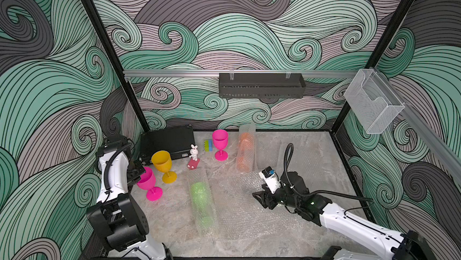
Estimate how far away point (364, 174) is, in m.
1.00
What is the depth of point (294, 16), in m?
0.80
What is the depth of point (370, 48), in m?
0.89
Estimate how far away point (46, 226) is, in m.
0.60
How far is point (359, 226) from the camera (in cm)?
48.7
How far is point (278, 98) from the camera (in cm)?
111.4
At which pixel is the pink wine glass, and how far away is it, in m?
(220, 139), 0.970 m
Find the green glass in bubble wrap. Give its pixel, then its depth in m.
(205, 209), 0.821 m
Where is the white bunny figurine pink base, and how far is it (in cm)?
(193, 163), 106.9 cm
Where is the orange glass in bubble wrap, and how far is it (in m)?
(245, 155), 1.001 m
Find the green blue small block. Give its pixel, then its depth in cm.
(207, 144), 114.0 cm
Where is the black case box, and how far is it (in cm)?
(179, 142), 118.4 cm
